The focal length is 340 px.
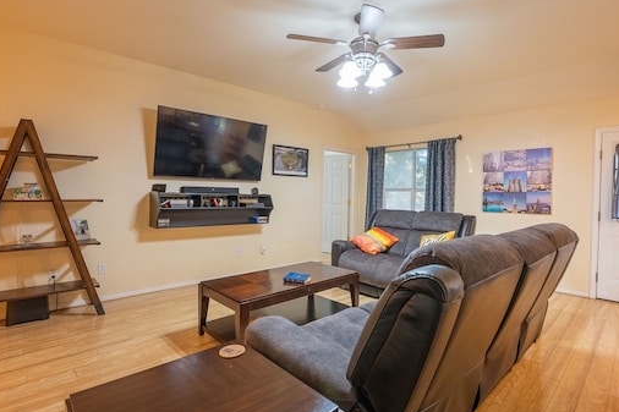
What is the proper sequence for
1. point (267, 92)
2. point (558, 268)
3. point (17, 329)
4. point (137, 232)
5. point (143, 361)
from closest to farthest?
point (558, 268)
point (143, 361)
point (17, 329)
point (137, 232)
point (267, 92)

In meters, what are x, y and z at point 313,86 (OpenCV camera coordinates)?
(0.08, -1.55, 4.31)

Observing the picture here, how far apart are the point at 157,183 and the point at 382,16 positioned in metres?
2.99

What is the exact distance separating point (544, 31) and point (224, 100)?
11.6ft

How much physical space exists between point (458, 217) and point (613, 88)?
211 centimetres

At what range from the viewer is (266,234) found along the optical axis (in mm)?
4938

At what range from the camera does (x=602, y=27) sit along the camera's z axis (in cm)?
242

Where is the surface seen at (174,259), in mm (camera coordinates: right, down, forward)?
(-1574, 632, 4172)

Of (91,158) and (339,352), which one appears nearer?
(339,352)

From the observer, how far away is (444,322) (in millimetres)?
978

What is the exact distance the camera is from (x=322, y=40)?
2304 millimetres

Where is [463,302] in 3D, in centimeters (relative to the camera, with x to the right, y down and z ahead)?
(51, 32, 106)

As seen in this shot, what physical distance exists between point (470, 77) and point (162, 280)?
167 inches

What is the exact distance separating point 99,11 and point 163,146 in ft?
4.66

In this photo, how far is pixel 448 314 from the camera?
97cm

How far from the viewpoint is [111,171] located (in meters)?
3.73

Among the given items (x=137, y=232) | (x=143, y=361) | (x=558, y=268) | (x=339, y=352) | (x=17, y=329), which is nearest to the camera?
(x=339, y=352)

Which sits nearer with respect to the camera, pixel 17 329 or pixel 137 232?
pixel 17 329

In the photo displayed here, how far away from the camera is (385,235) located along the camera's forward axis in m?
4.12

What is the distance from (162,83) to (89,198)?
57.2 inches

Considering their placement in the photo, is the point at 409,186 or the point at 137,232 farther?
the point at 409,186

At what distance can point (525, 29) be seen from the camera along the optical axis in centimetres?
254

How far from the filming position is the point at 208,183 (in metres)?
4.42
